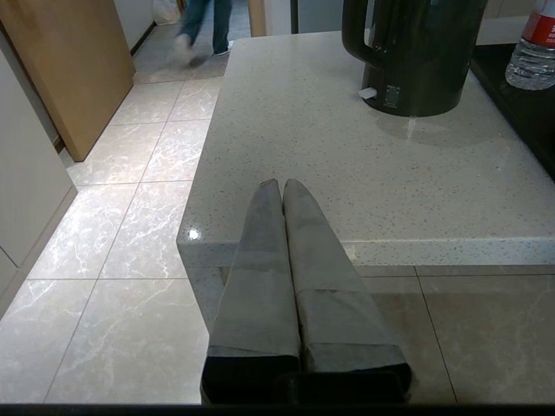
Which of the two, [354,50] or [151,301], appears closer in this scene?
[354,50]

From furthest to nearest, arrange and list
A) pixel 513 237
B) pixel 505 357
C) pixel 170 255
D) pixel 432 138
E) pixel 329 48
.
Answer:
pixel 170 255
pixel 505 357
pixel 329 48
pixel 432 138
pixel 513 237

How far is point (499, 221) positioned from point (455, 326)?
1.00 metres

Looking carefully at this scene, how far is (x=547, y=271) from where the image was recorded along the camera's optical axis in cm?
138.3

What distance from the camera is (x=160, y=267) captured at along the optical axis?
5.082ft

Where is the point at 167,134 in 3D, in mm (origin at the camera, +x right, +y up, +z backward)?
(-696, 462, -2301)

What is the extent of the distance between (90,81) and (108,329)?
5.521 ft

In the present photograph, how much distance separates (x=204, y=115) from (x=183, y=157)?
0.45 meters

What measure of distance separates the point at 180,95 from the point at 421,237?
2583 mm

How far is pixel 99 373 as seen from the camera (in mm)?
1220

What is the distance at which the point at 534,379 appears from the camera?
3.758 feet

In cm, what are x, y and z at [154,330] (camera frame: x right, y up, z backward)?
(-45.3, -45.0, -132.7)

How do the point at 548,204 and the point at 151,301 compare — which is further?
the point at 151,301

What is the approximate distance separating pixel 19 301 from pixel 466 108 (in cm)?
166.6

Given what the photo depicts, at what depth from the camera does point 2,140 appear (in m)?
1.42

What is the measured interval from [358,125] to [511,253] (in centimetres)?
24.8

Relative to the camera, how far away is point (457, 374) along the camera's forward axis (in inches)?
45.75

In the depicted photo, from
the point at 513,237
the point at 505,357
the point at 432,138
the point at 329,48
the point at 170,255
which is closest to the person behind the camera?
the point at 513,237

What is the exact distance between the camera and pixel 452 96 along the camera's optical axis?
54.3 cm

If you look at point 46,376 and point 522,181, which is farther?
point 46,376

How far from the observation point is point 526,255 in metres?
0.40

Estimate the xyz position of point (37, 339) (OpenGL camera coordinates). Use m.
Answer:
(-0.902, -0.494, -1.313)

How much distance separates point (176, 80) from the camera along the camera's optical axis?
2869 millimetres
